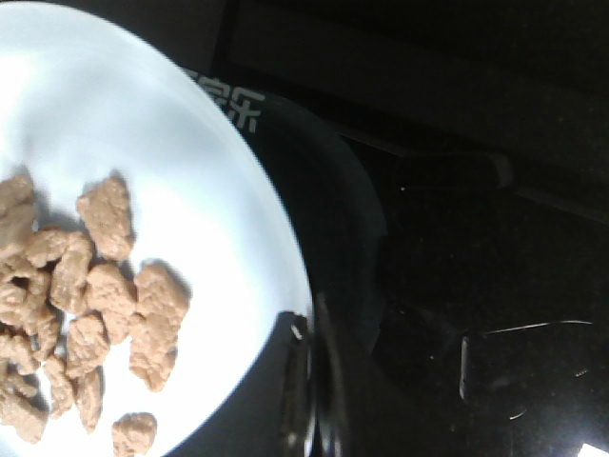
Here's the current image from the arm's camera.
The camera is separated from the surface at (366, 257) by 17.1 cm.
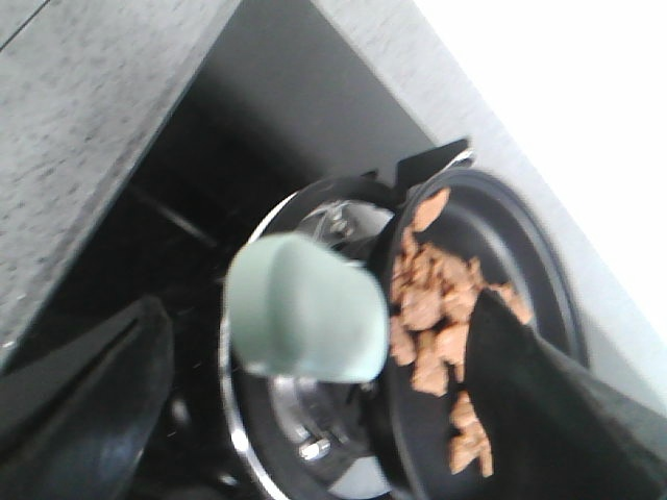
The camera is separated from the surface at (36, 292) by 17.9 cm.
